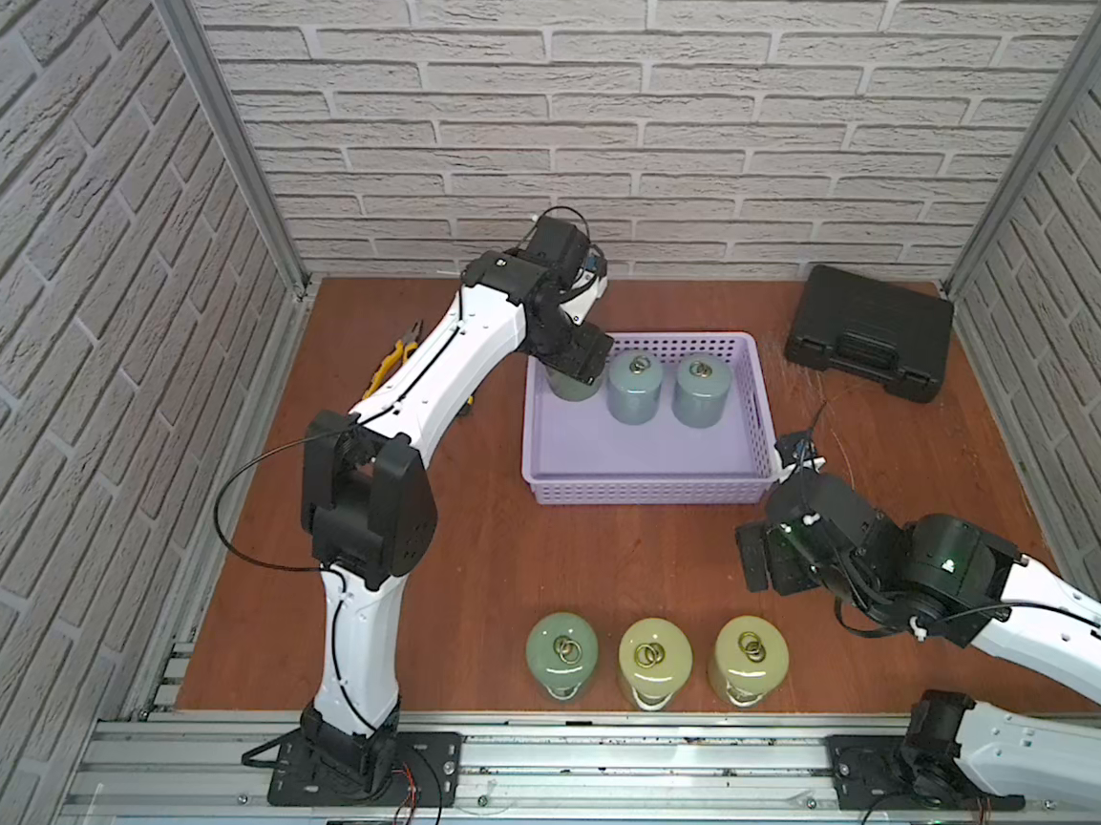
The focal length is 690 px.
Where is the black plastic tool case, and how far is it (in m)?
(899, 335), 1.086 m
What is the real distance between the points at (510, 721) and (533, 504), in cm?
26.3
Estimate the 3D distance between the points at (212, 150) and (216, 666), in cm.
69.5
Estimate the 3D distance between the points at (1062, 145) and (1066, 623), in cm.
80.7
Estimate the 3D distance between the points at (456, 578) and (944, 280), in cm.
98.8
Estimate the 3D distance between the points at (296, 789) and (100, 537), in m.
0.353
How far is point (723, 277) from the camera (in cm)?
125.7
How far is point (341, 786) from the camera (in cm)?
69.2
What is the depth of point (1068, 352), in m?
0.983
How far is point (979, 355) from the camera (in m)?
1.198
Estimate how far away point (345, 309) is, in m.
1.196
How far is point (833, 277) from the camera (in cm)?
119.1
